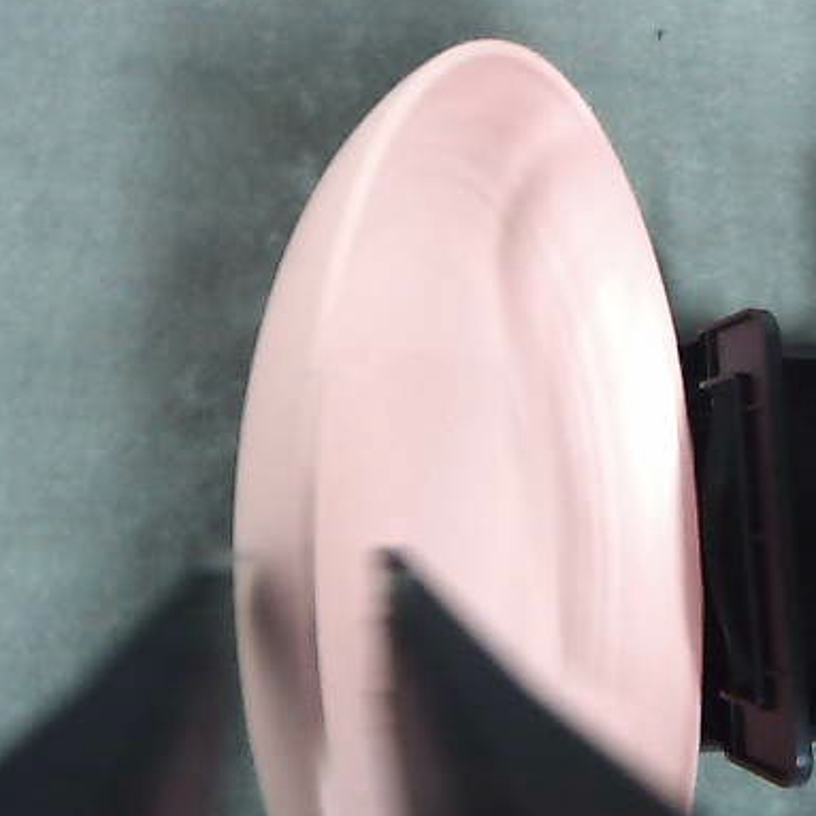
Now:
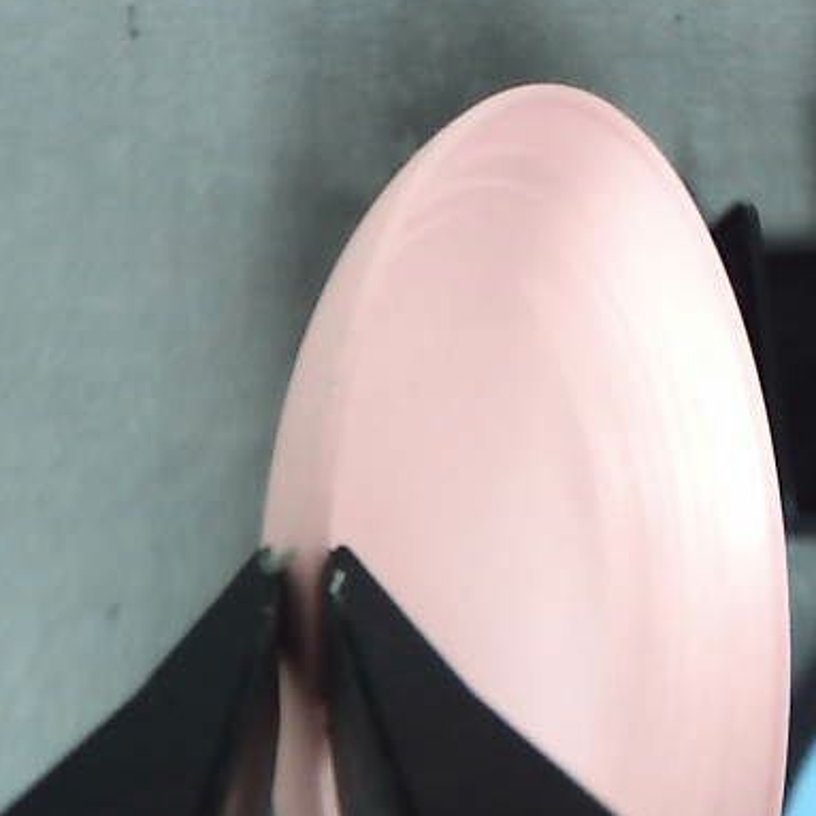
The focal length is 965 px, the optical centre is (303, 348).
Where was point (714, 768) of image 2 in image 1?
out of view
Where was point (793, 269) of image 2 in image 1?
[785, 376]
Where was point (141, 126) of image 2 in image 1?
out of view
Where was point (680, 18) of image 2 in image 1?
[662, 34]
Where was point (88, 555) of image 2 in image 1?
out of view
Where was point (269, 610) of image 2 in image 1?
on the gripper
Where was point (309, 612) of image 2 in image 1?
on the gripper
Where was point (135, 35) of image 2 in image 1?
out of view
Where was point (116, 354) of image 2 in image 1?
out of view
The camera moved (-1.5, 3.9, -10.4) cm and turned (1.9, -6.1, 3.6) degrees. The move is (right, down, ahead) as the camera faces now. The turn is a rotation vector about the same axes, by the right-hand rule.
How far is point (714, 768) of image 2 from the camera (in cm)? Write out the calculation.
Same point in image 1: out of view, so can't triangulate
Estimated depth: about 24.3 cm
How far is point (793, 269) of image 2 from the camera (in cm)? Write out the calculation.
Same point in image 1: (785, 376)
Lens distortion: small
Corrected for the turn = (785, 376) rotated by (-1.9, 6.1, -3.6) degrees = (924, 375)
Disparity in x = 924 - 793 = 131 px
Pixels from centre = 924 - 303 = 621 px
Depth = (focal length * move right - pixels from centre * move ahead) / disparity = (965 * (-1.5) - 621 * (-10.4)) / 131 = (-1447.5 - (-6458.4)) / 131 = 5010.9 / 131 = 38.3 cm
